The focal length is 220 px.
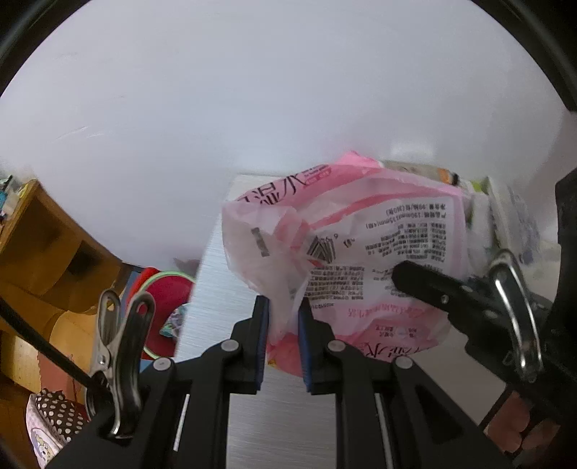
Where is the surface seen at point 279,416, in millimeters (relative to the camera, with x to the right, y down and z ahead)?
(-1, 146, 149)

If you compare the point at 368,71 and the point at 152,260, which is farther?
the point at 152,260

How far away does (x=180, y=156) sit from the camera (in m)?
0.33

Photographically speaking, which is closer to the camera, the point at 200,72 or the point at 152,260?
the point at 200,72

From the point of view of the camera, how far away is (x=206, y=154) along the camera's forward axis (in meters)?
0.33

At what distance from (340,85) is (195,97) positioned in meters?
0.19

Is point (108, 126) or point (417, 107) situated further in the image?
point (108, 126)

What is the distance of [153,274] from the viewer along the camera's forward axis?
0.56 metres

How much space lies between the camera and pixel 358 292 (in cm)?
12.2

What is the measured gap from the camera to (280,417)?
148mm

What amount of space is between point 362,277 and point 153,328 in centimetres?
62.2

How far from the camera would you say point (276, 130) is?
276 millimetres

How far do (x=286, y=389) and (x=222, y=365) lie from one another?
126 millimetres

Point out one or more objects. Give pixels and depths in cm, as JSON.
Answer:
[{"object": "white table", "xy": [289, 415], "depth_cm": 14.9}, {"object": "pink printed plastic bag", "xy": [361, 253], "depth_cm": 12.0}]

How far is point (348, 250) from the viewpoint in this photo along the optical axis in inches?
4.72

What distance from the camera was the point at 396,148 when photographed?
262 mm

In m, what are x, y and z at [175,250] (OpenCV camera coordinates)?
(-0.361, 0.015, 0.696)

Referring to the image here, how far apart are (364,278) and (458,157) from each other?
29.4cm
